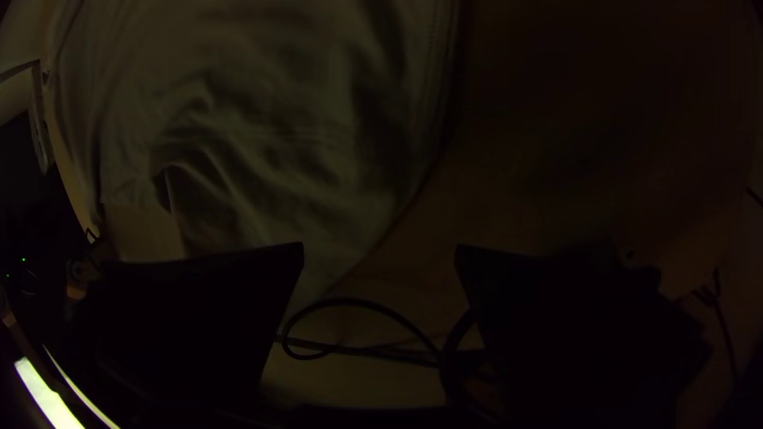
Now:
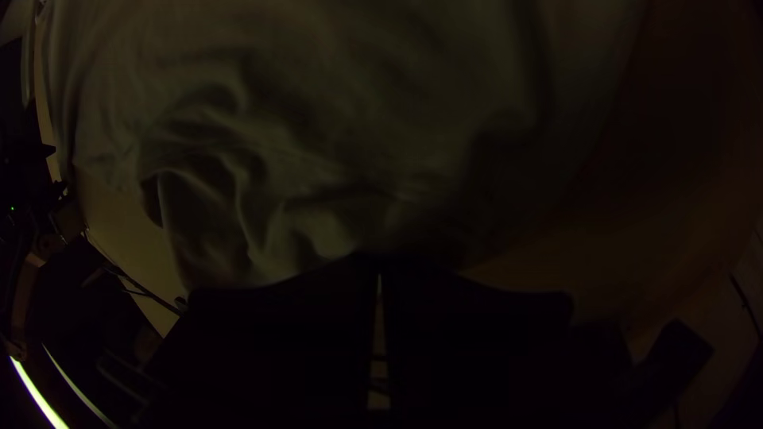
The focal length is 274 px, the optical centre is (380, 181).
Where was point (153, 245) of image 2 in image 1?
[175, 248]
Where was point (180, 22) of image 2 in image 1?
[165, 63]
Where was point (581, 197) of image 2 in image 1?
[476, 103]
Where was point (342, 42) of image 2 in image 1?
[258, 46]
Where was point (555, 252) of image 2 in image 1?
[477, 164]
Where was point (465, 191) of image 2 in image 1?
[363, 123]
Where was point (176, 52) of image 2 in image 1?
[166, 84]
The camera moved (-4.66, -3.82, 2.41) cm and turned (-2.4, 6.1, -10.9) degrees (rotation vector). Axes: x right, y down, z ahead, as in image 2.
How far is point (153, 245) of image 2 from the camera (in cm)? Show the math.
Match in image 1: (175, 248)
Lens distortion: too large to triangulate
Estimated depth: about 17.2 cm
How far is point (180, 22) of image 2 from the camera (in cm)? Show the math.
Match in image 1: (165, 63)
Lens distortion: too large to triangulate
Estimated depth: about 8.6 cm
